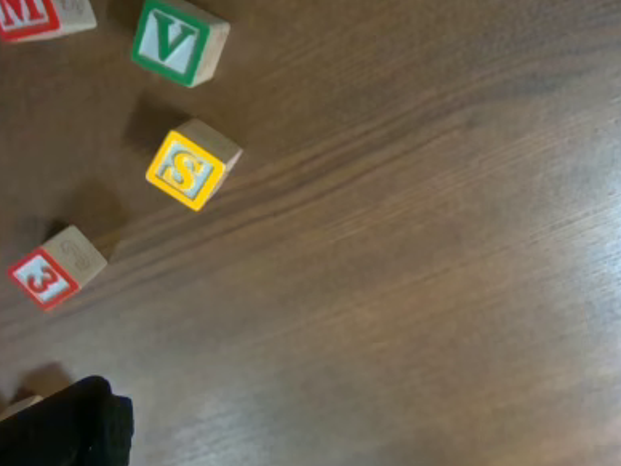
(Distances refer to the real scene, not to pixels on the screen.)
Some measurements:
### how far between the spot at <148, 149> and the spot at <207, 341>
126 mm

### How far do you reckon the spot at <431, 241> is from the spot at <557, 64>?
113 mm

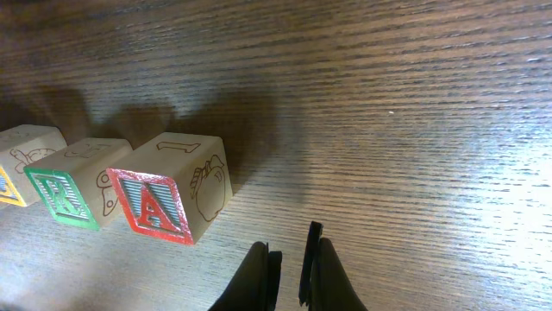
### how far between the spot at <383, 73> and the spot at <255, 47>
40 mm

### How far do you reckon the spot at <17, 191> is from the spot at <51, 139>?
28 mm

